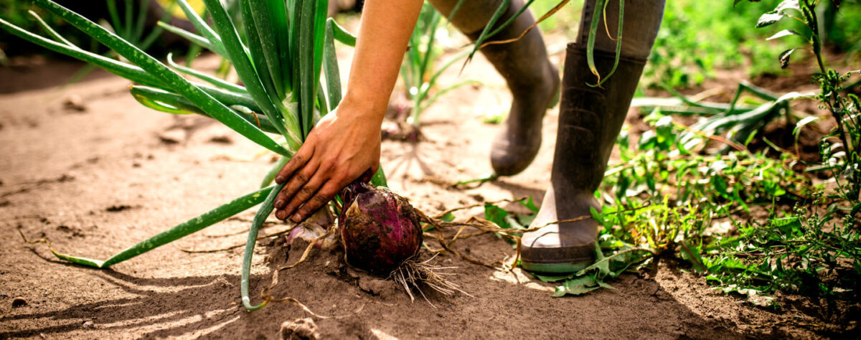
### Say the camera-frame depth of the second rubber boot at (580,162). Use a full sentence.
The camera is separated from the second rubber boot at (580,162) by 877 mm.

